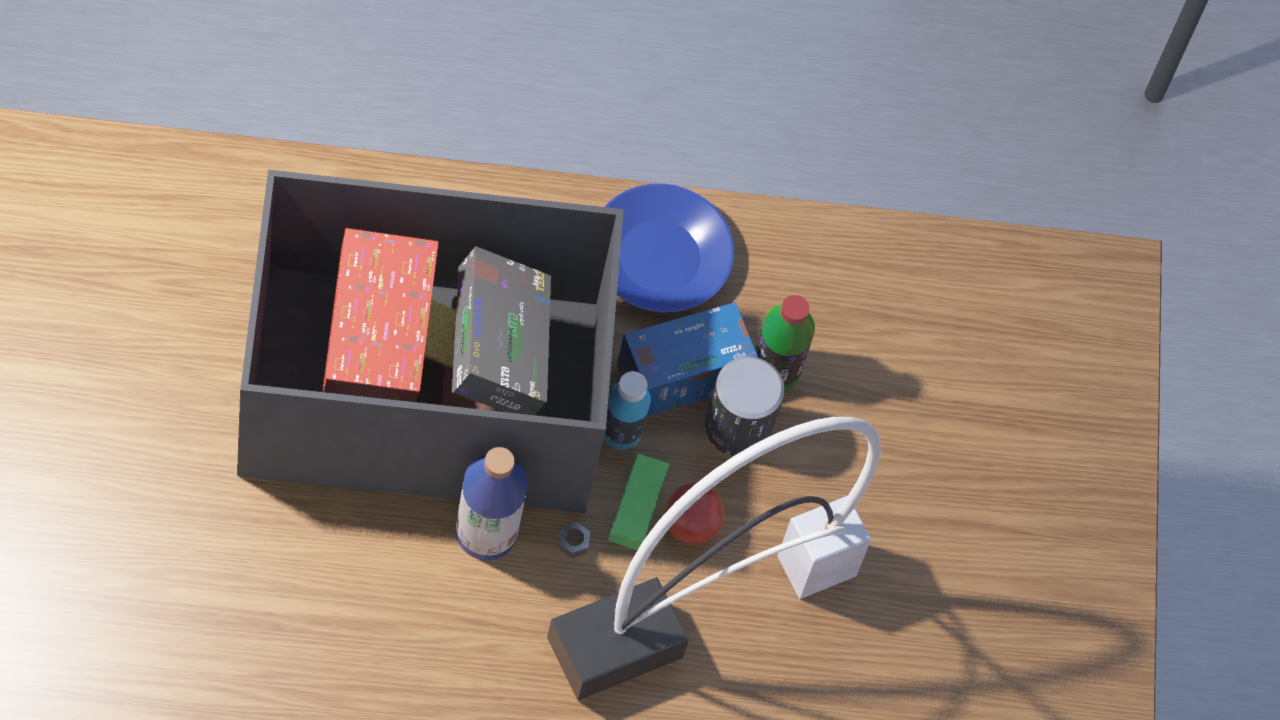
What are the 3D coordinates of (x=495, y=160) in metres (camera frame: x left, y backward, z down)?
(0.200, -5.478, -0.276)

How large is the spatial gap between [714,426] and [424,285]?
0.37 metres

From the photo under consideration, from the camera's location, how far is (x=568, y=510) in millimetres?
4299

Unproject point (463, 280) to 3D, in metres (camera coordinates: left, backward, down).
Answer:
(0.190, -4.254, -0.086)

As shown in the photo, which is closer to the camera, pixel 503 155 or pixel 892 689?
pixel 892 689

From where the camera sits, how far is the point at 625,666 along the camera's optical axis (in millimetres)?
4175

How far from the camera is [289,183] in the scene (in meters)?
4.20

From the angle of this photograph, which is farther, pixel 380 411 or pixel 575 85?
pixel 575 85

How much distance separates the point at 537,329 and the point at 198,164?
0.47 m

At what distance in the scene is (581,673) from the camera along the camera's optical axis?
416.1 cm

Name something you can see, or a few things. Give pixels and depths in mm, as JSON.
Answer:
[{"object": "can", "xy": [743, 405], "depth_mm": 4257}, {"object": "bottle", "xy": [787, 338], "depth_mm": 4285}]

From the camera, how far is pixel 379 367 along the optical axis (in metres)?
4.16

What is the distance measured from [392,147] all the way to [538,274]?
122.6 centimetres

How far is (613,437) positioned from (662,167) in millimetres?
1236

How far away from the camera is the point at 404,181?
14.614 ft

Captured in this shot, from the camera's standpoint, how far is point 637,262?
14.558 ft

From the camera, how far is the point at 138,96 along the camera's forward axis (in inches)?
215.02

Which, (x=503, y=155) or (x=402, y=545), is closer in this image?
(x=402, y=545)
